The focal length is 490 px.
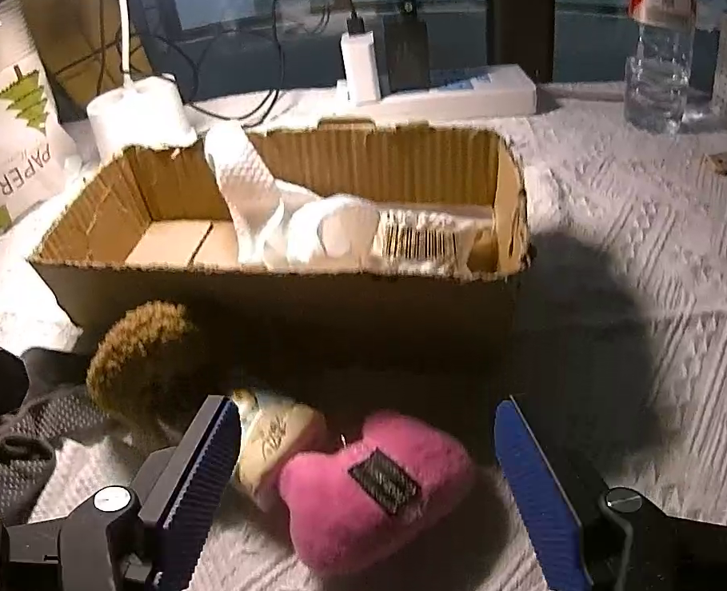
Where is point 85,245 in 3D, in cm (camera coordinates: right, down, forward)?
(-18.1, -3.0, 28.4)

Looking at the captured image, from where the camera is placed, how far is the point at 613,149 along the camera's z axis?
1.191ft

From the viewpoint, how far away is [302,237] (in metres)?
0.236

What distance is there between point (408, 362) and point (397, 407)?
23 mm

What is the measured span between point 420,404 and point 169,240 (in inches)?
8.53

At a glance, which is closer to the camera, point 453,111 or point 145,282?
point 145,282

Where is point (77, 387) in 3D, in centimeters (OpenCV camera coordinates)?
(-15.6, 5.2, 23.3)

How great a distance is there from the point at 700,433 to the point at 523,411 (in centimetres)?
15.0

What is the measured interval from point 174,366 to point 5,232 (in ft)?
1.110

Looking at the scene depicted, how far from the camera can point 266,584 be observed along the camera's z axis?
17.0 cm

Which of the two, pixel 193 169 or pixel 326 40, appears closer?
pixel 193 169

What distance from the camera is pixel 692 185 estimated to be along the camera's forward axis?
1.036 feet

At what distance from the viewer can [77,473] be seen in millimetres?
203

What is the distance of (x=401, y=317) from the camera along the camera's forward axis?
8.12 inches

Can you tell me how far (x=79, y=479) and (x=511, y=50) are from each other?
562mm

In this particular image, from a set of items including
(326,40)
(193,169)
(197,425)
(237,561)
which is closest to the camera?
(197,425)

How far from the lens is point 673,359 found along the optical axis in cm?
21.5

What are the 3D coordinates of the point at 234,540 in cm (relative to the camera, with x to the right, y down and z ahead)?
(-5.4, 10.4, 18.5)

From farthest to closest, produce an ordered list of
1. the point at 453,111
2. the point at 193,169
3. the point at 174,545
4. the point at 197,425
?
1. the point at 453,111
2. the point at 193,169
3. the point at 197,425
4. the point at 174,545

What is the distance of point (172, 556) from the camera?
7.0cm

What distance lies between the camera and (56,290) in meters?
0.246

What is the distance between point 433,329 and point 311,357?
6.8 centimetres
